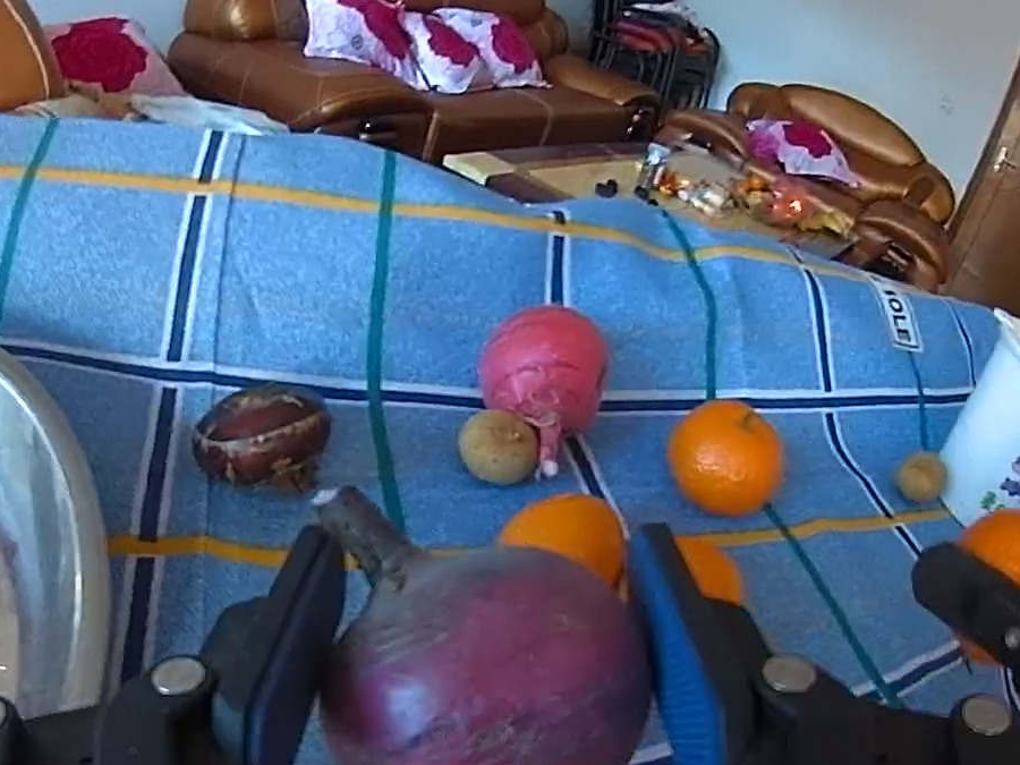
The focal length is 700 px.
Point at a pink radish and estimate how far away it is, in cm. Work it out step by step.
Position in the image: (545, 364)
Endpoints: (487, 340), (593, 417)
Apparent size = √((593 - 487)² + (417 - 340)²) = 131 px
Actual size ≈ 4.9 cm
Depth = focal length × actual size / apparent size = 700 × 4.9 / 131 = 26.2 cm
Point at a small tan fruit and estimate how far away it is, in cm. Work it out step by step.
Position in the image: (496, 445)
Endpoints: (458, 447), (541, 447)
Apparent size = 541 - 458 = 83 px
Actual size ≈ 2.9 cm
Depth = focal length × actual size / apparent size = 700 × 2.9 / 83 = 24.5 cm
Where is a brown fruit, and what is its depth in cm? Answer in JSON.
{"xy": [262, 438], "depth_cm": 19.5}
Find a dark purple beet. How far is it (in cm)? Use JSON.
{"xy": [489, 698], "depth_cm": 8.2}
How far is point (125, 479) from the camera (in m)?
0.196
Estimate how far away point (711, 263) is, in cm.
33.6
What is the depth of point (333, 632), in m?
0.099
